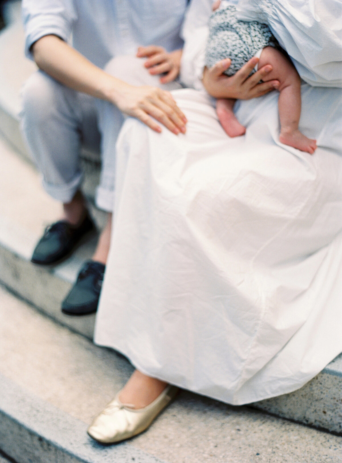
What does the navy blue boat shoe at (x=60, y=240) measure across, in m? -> It's about 0.094 m across.
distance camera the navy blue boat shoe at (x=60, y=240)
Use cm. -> It's 139.6 cm away.
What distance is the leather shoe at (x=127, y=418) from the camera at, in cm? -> Estimated at 110.0 cm.
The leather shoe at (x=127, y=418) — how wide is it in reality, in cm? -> It's about 9.2 cm across.
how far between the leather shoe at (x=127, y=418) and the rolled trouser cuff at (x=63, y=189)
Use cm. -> It comes to 61.0 cm.
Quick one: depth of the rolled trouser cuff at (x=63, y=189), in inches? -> The depth is 54.7 in.
